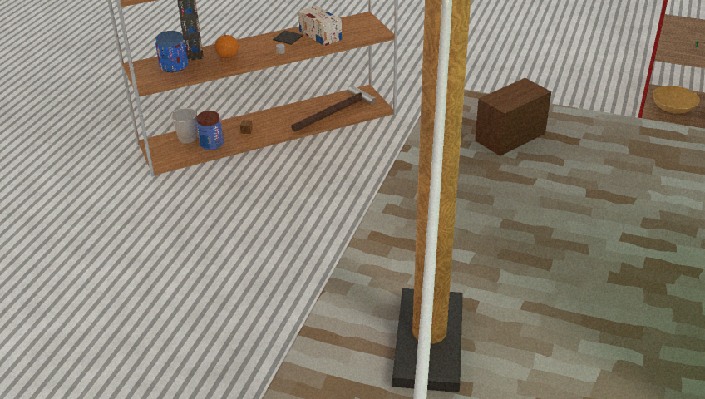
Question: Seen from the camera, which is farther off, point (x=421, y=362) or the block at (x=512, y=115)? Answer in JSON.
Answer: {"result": "block at (x=512, y=115)"}

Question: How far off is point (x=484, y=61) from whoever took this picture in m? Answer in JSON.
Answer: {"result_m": 3.02}

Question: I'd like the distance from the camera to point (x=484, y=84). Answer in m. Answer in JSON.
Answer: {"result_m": 2.89}

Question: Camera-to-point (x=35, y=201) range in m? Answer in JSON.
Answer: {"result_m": 2.41}

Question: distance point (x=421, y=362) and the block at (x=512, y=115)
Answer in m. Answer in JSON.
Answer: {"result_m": 0.55}

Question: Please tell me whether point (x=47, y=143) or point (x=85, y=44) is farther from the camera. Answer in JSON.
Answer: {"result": "point (x=85, y=44)"}

